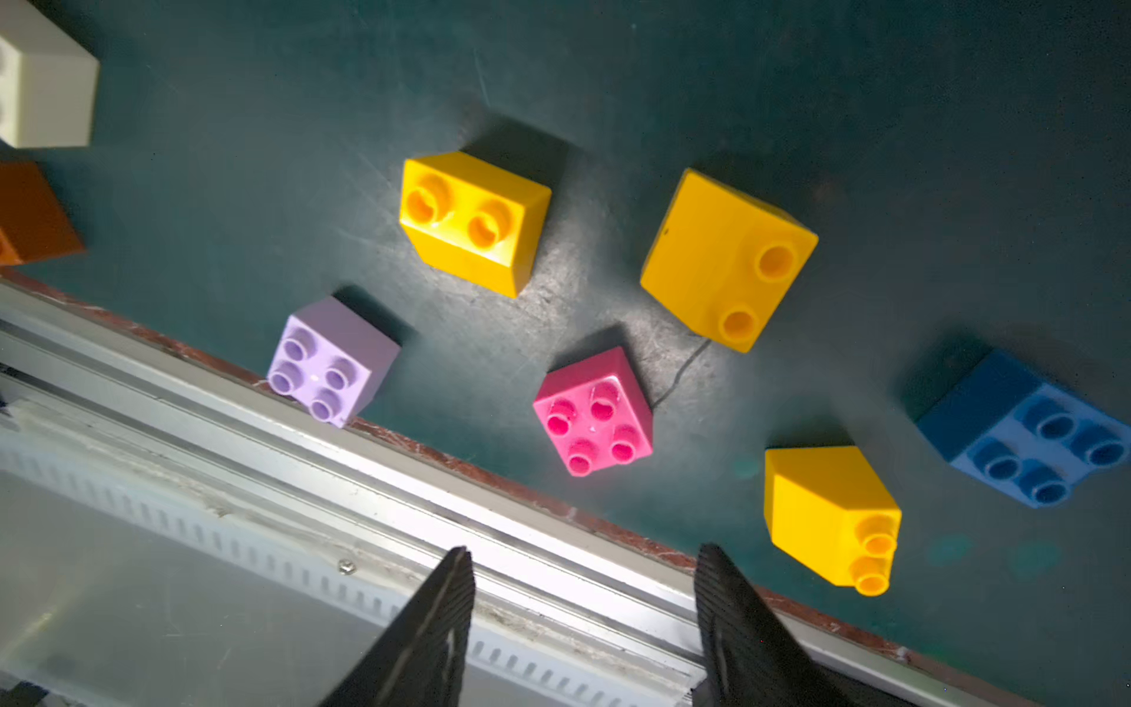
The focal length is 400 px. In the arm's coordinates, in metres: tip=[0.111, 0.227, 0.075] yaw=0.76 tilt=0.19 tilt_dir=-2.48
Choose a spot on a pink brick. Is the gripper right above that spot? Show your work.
Pink brick: pixel (591, 406)
Spot straight below the gripper: (601, 441)
Offset right in the picture ~ -0.004 m
Offset up in the picture ~ 0.013 m
Picture right, in the arm's axes = (cos(yaw), sin(yaw)) = (cos(0.76), sin(0.76)) = (0.725, 0.689)
Picture up, in the arm's axes = (-sin(yaw), cos(yaw)) = (-0.689, 0.725)
Move = offset right * picture right + offset up * picture up = -0.004 * (0.725, 0.689) + 0.013 * (-0.689, 0.725) = (-0.012, 0.007) m
Goal = tip + move = (0.111, 0.227) + (-0.012, 0.007) = (0.099, 0.234) m
Distance to move = sqrt((-0.012)**2 + 0.007**2) = 0.014 m
Lined up (within 0.02 m)? 0.014 < 0.02, so yes
